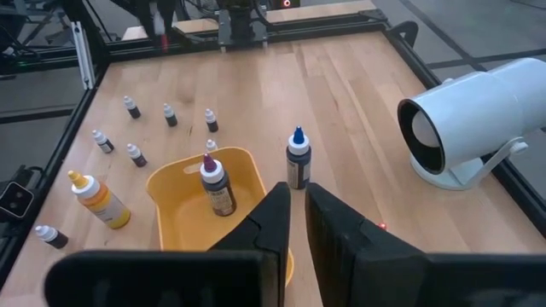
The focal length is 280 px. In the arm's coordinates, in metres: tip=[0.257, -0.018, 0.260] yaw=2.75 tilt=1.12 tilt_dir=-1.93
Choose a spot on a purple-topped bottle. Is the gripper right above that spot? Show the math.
Purple-topped bottle: pixel (215, 178)
Going straight down, the gripper lands: below the picture
Error right in the picture ≈ -0.093 m
Error up in the picture ≈ 0.149 m
Picture right, in the arm's axes = (cos(yaw), sin(yaw)) = (cos(2.75), sin(2.75)) = (-0.924, 0.382)
Picture up, in the arm's axes = (-sin(yaw), cos(yaw)) = (-0.382, -0.924)
Move = error right × picture right + error up × picture up = -0.093 × (-0.924, 0.382) + 0.149 × (-0.382, -0.924) = (0.029, -0.173) m
New position = tip + move = (0.257, -0.018) + (0.029, -0.173) = (0.286, -0.191) m
Distance to move = √(0.029² + (-0.173)²) = 0.175 m
Lined up (within 0.02 m)? 0.175 ≥ 0.02, so no
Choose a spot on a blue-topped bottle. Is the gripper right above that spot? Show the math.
Blue-topped bottle: pixel (299, 148)
Going straight down, the gripper lands: below the picture
Error right in the picture ≈ 0.012 m
Error up in the picture ≈ 0.192 m
Picture right, in the arm's axes = (cos(yaw), sin(yaw)) = (cos(2.75), sin(2.75)) = (-0.924, 0.382)
Picture up, in the arm's axes = (-sin(yaw), cos(yaw)) = (-0.382, -0.924)
Move = error right × picture right + error up × picture up = 0.012 × (-0.924, 0.382) + 0.192 × (-0.382, -0.924) = (-0.084, -0.173) m
New position = tip + move = (0.257, -0.018) + (-0.084, -0.173) = (0.173, -0.191) m
Distance to move = √((-0.084)² + (-0.173)²) = 0.192 m
Lined up (within 0.02 m)? 0.192 ≥ 0.02, so no
